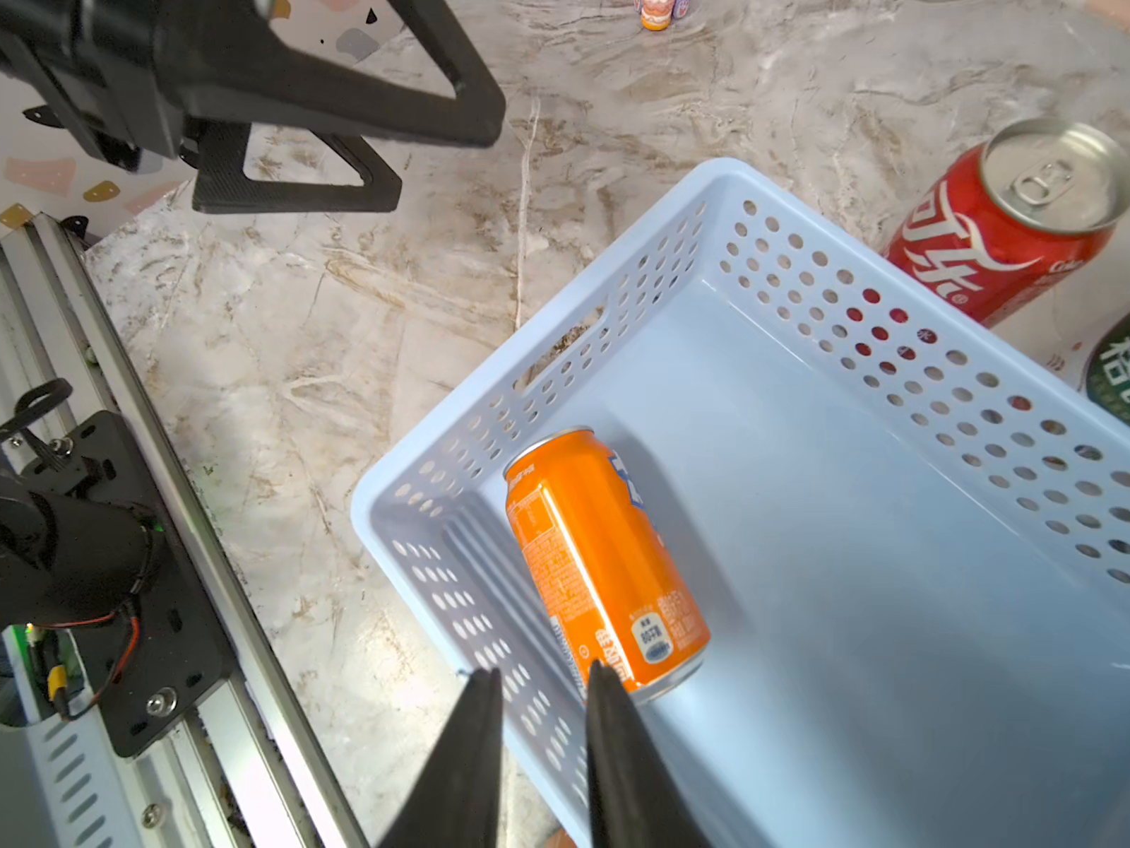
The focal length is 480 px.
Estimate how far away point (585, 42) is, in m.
0.40
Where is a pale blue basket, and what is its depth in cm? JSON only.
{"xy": [953, 563], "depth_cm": 25.0}
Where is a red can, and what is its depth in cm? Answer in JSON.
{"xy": [1023, 210], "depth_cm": 19.1}
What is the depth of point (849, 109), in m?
0.35
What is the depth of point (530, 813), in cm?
23.8
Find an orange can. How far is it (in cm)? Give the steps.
Location: (623, 610)
Edges: (542, 595), (660, 538)
Size in the image = √((660 - 542)² + (595 - 538)²) = 131 px
Real size ≈ 5.9 cm
Depth = focal length · real size / size in the image = 480 · 5.9 / 131 = 21.6 cm
